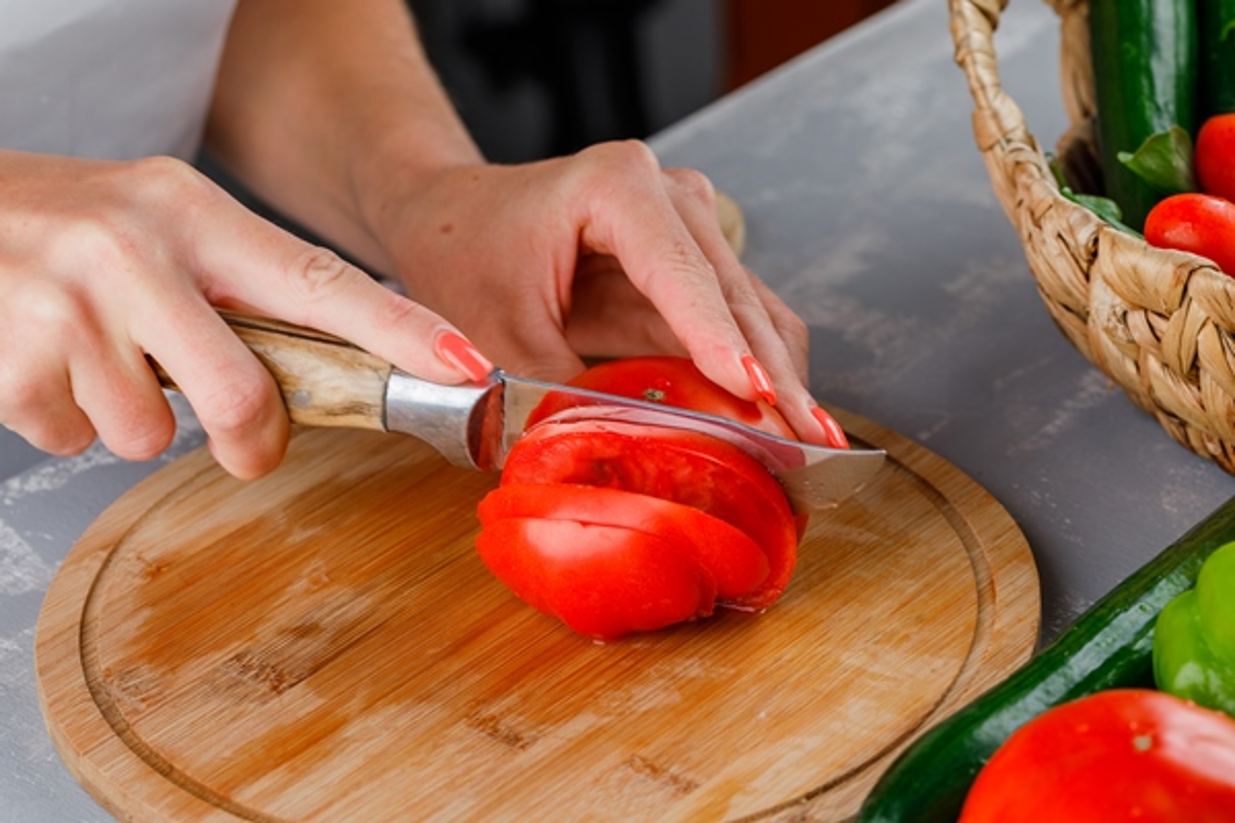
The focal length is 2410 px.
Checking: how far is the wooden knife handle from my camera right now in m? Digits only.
0.655
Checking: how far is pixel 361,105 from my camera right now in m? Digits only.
0.850
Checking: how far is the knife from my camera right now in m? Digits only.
0.656
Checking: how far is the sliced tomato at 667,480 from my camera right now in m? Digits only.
0.645
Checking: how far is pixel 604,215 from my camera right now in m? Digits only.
0.716
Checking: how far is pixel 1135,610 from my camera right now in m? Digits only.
0.573
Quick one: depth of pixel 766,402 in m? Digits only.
0.667
